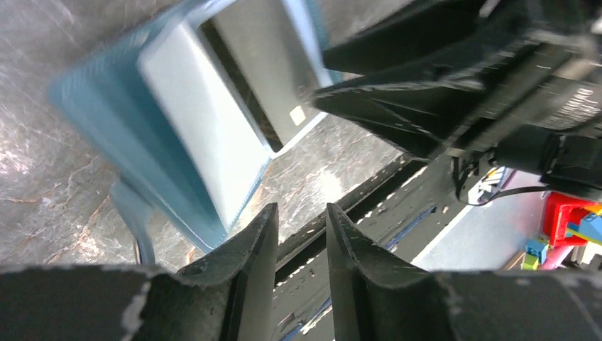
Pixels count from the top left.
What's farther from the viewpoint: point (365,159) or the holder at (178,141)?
point (365,159)
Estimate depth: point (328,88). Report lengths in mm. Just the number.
180
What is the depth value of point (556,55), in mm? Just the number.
106
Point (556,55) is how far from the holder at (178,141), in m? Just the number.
0.167
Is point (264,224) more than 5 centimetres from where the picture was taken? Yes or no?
Yes.
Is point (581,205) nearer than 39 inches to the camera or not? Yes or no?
Yes.
